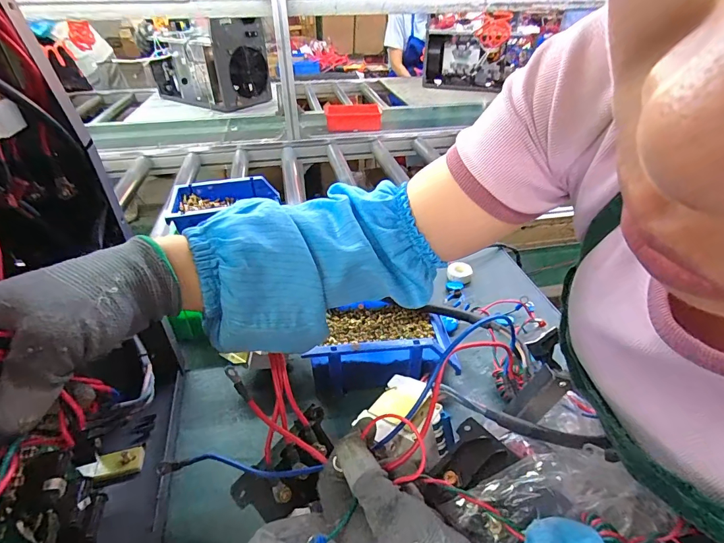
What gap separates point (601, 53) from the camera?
218 millimetres

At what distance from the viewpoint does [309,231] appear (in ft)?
0.95

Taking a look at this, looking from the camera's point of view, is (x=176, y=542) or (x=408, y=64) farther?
(x=408, y=64)

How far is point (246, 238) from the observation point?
25.9 centimetres

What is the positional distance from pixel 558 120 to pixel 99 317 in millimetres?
287

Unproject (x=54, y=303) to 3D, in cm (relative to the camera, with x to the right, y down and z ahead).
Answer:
(-15.7, 1.6, 19.5)

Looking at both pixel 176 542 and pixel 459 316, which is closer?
pixel 176 542

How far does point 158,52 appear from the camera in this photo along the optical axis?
4.989 feet

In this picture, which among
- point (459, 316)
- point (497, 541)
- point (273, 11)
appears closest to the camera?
point (497, 541)

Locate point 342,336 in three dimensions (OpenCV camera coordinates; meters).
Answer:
(-0.024, 0.079, 0.465)

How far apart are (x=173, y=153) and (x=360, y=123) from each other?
61.4cm

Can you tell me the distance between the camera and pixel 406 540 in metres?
0.24

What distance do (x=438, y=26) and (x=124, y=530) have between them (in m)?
2.07

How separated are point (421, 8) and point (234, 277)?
4.000 ft

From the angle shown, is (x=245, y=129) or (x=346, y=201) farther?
(x=245, y=129)

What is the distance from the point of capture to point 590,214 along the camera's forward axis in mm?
258

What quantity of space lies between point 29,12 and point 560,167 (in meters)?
1.23

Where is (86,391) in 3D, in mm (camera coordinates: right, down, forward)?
(-155, 67, 215)

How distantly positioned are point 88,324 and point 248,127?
133.7 centimetres

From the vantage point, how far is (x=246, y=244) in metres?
0.26

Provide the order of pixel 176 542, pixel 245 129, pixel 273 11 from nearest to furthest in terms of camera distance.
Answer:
1. pixel 176 542
2. pixel 273 11
3. pixel 245 129

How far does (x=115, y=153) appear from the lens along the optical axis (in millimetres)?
1131

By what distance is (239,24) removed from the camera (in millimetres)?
1386
